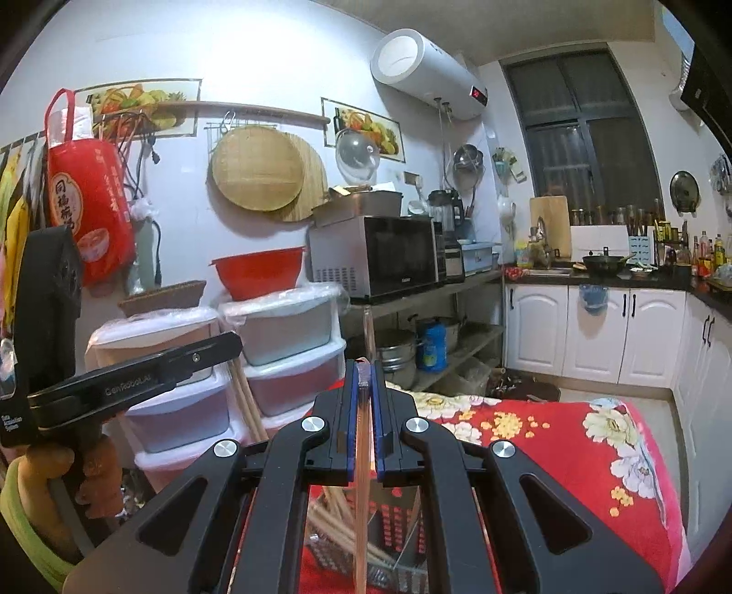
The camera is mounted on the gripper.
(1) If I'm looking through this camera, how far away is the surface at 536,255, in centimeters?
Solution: About 172.8 centimeters from the camera.
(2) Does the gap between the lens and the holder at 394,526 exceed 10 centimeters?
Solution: yep
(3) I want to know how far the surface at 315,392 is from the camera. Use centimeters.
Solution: It's about 80.7 centimeters away.
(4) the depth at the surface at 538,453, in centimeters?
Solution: 37.3 centimeters, roughly.
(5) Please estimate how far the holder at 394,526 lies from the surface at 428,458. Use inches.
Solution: Roughly 11.4 inches in a straight line.
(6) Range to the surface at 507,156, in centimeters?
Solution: The camera is 176.9 centimeters from the surface at 507,156.
